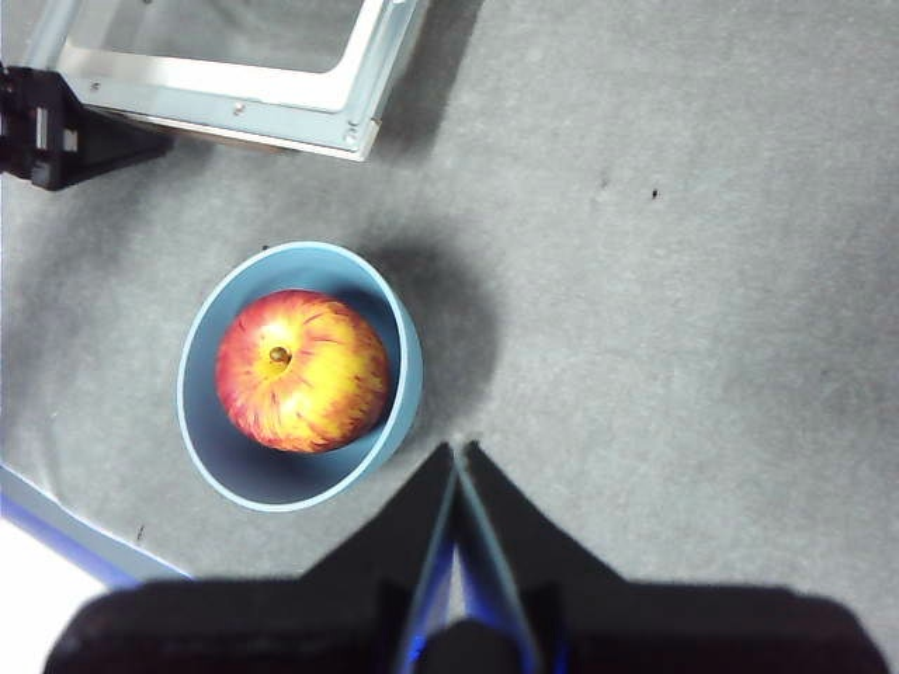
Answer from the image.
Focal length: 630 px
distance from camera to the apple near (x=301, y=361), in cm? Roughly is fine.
27 centimetres.

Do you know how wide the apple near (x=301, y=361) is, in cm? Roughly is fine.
8 centimetres.

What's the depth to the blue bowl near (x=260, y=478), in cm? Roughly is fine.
29 centimetres.

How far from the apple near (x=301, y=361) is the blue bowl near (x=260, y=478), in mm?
66 millimetres.

